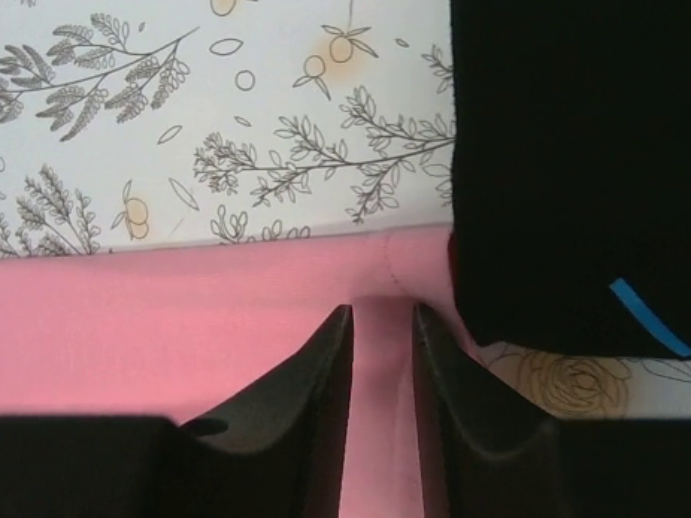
| the spot at pixel (657, 242) depth (from camera) (centimetres) | 10.8 |
| the spot at pixel (657, 17) compared to the spot at pixel (18, 153), nearer | spot at pixel (657, 17) |
| the spot at pixel (15, 109) distance from lens (centimetres) | 21.4 |
